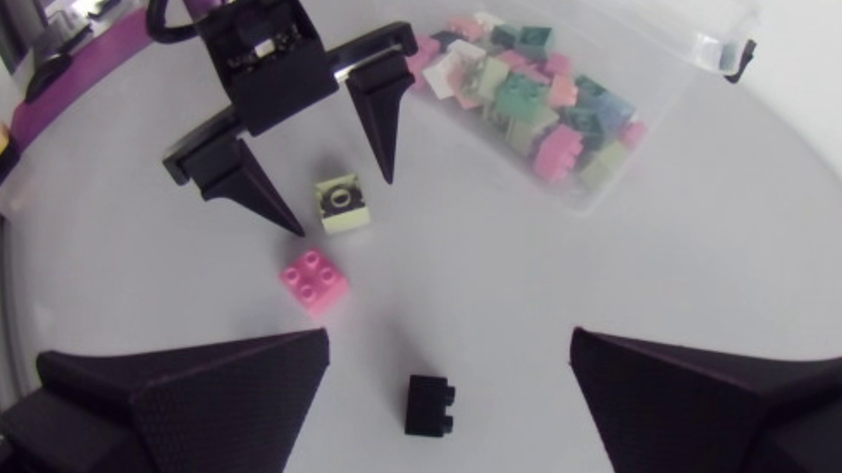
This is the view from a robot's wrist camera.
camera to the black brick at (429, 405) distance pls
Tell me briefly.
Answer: Approximately 7.2 in.
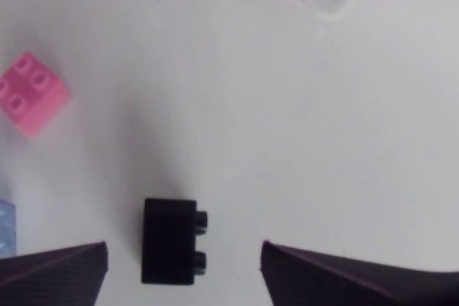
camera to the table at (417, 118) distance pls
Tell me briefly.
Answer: Approximately 6.5 in.
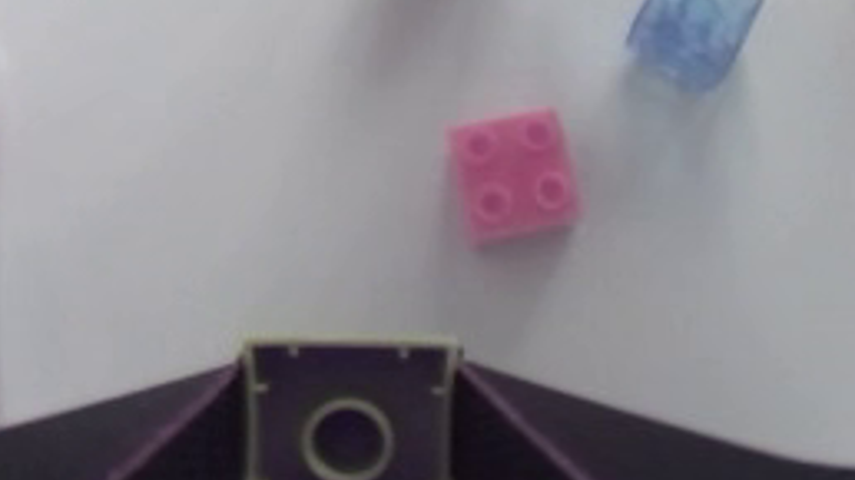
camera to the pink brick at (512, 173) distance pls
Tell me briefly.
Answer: Approximately 7.8 in.
